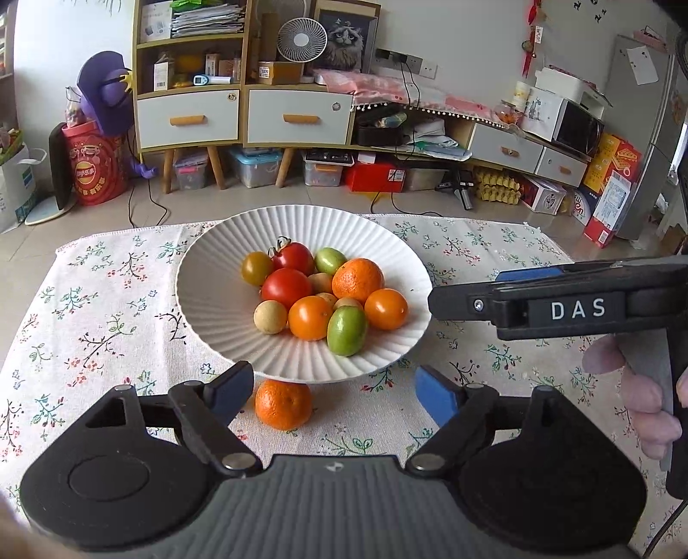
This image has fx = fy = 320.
Is the surface at (500, 46) or is the white ribbed bowl at (301, 224) the farther one from the camera?
The surface at (500, 46).
